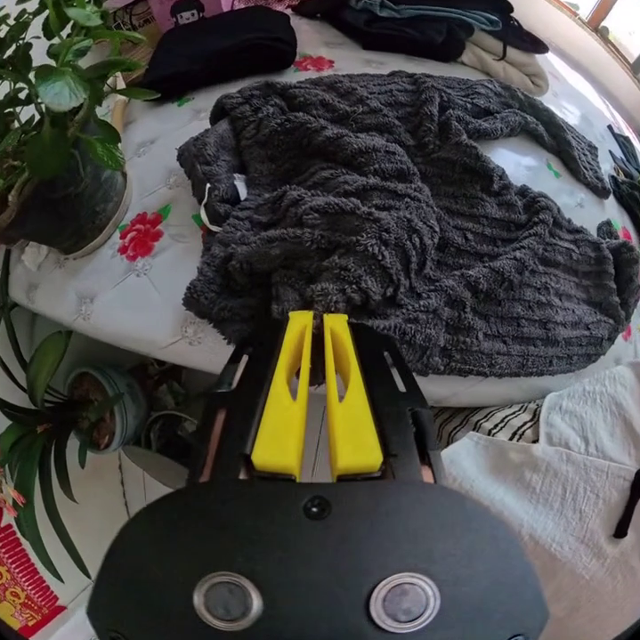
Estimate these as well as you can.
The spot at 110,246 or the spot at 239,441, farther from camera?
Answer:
The spot at 110,246.
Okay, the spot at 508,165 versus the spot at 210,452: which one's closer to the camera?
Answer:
The spot at 210,452.
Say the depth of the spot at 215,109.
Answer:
23 cm.
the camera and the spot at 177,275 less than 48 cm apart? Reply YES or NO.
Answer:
YES.
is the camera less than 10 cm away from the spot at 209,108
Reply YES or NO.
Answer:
NO.
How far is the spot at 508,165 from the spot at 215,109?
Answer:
44 cm.
